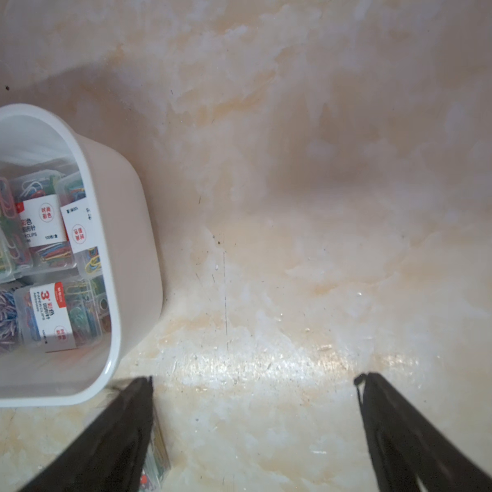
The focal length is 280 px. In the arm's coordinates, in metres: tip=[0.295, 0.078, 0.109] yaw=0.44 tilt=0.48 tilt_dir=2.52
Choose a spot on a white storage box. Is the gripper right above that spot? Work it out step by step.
White storage box: pixel (17, 137)
Spot straight below the gripper: (291, 312)
Gap right in the image ≈ -0.169 m
Gap up in the image ≈ 0.107 m
Image right, in the arm's axes = (cos(yaw), sin(yaw)) = (cos(0.44), sin(0.44)) = (0.905, 0.426)
Image up, in the arm's axes = (-sin(yaw), cos(yaw)) = (-0.426, 0.905)
Move = gap right * image right + gap up * image up = -0.169 * (0.905, 0.426) + 0.107 * (-0.426, 0.905) = (-0.199, 0.025) m
New position = tip + move = (0.295, 0.078) + (-0.199, 0.025) = (0.096, 0.103) m
Distance to move = sqrt((-0.199)^2 + 0.025^2) = 0.201 m
Lined up (within 0.02 m)? 0.201 >= 0.02, so no
